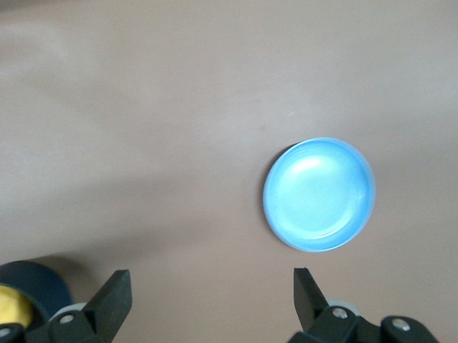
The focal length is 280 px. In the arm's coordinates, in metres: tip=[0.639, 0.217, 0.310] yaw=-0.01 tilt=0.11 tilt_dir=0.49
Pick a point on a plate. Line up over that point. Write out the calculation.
Plate: at (318, 196)
Spot straight below the gripper: (204, 197)
Gap right in the picture ≈ 0.202 m
Gap up in the picture ≈ -0.006 m
Picture right, in the arm's axes = (cos(yaw), sin(yaw)) = (cos(-0.01), sin(-0.01)) = (1.000, -0.010)
Picture up, in the arm's axes = (-sin(yaw), cos(yaw)) = (0.010, 1.000)
Move = gap right × picture right + gap up × picture up = 0.202 × (1.000, -0.010) + (-0.006) × (0.010, 1.000) = (0.202, -0.008) m
Target = tip + move = (0.639, 0.217) + (0.202, -0.008) = (0.841, 0.209) m
Length of the move = √(0.202² + (-0.008)²) = 0.202 m
Already lined up (within 0.02 m)? 0.202 ≥ 0.02, so no
